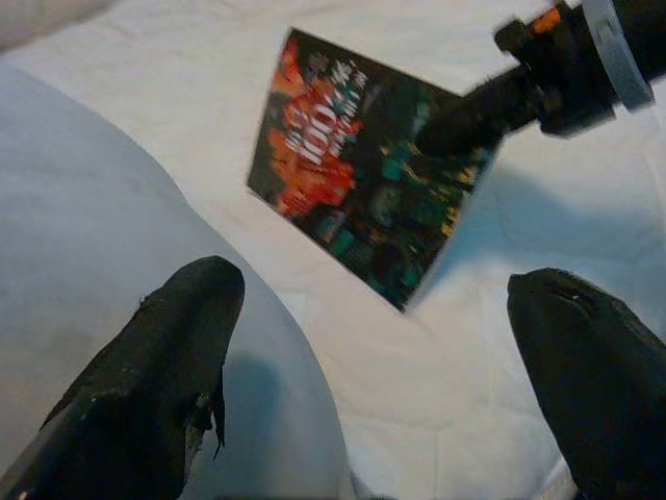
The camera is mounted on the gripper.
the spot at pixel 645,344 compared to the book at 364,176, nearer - the spot at pixel 645,344
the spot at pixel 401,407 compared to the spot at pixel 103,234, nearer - the spot at pixel 103,234
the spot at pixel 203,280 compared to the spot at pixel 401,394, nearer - the spot at pixel 203,280
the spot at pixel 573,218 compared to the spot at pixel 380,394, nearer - the spot at pixel 380,394
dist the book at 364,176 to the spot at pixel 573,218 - 0.165m
